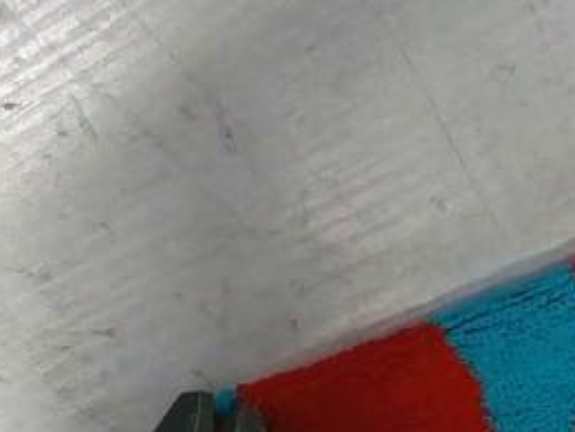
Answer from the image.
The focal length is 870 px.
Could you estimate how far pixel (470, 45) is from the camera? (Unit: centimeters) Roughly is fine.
14

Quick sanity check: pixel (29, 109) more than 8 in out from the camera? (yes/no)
no

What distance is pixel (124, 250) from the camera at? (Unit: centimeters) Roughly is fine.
14

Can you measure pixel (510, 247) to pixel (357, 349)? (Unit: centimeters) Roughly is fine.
3

